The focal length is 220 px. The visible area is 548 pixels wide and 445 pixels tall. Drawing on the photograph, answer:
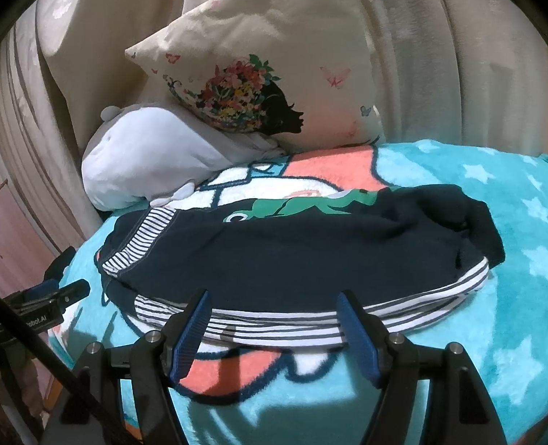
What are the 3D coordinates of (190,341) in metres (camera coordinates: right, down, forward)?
(-0.035, 0.050, 0.079)

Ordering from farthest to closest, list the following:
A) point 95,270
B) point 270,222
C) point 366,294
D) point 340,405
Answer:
point 95,270
point 270,222
point 366,294
point 340,405

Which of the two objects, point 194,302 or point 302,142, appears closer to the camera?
point 194,302

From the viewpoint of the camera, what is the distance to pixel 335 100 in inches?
10.66

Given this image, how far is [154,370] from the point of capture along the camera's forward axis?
5.3cm

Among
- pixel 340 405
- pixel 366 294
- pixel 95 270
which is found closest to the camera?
pixel 340 405

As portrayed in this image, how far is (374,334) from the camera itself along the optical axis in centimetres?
7.3

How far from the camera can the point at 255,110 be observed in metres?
0.296

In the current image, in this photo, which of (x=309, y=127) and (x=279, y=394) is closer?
(x=279, y=394)

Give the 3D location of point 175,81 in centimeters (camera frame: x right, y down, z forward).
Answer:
(-15.5, -22.7, 27.6)

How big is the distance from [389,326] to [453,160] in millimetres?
286

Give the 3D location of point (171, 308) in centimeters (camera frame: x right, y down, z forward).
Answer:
(-8.6, 7.1, 16.4)

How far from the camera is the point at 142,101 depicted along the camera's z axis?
0.420 meters

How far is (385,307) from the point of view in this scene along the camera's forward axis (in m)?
0.110

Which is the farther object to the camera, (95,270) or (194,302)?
(95,270)

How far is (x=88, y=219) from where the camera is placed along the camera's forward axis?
0.413 metres

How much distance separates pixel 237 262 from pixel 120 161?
32.0 cm

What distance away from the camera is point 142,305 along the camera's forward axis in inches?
6.76

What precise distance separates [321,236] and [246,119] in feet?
0.764

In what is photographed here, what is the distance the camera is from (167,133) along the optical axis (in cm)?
32.1

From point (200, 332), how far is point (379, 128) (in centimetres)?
37.8

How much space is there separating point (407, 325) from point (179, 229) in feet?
0.824

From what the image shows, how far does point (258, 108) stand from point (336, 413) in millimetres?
346
